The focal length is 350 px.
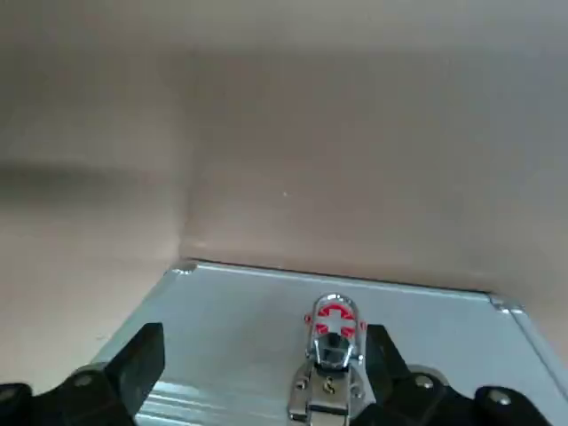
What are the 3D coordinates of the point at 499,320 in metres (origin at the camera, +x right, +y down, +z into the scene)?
(0.132, 0.064, 0.211)

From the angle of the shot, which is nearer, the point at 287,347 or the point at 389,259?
the point at 287,347

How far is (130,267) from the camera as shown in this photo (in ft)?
0.93

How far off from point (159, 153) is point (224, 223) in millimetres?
66

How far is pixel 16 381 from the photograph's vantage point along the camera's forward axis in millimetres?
377

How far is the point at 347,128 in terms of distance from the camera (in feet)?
0.69

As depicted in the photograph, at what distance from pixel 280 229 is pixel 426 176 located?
10.3cm

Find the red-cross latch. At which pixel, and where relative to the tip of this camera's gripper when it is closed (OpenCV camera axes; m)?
(334,321), offset (0.037, 0.011, 0.048)

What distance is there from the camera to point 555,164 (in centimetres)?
20.0

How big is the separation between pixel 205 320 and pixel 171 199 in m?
0.10

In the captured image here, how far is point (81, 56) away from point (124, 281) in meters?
0.17

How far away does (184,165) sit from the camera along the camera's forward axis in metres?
0.24

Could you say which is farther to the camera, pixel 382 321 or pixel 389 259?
pixel 389 259

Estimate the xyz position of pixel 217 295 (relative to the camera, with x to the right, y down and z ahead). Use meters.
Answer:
(-0.044, 0.051, 0.223)

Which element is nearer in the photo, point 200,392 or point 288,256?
point 200,392

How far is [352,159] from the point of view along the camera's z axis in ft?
0.71

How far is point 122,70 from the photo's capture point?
0.22 meters

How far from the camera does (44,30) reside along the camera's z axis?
0.709ft
